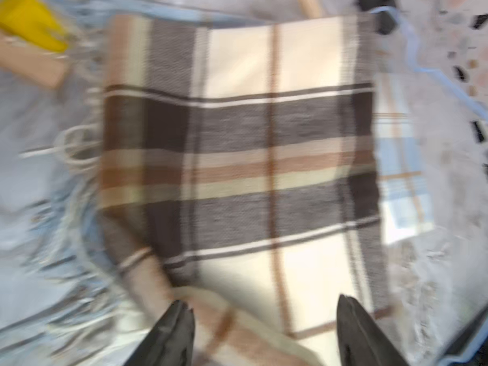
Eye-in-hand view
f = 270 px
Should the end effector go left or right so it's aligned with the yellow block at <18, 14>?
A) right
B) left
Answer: B
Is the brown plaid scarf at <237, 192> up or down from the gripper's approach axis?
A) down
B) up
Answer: A
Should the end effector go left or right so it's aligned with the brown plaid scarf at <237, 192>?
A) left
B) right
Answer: A
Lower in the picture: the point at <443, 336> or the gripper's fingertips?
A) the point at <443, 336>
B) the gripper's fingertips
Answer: A
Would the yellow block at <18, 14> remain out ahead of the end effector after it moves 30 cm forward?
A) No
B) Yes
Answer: A
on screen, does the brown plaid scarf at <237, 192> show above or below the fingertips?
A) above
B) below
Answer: A
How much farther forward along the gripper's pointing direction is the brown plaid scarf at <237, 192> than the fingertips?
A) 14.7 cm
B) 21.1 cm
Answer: A
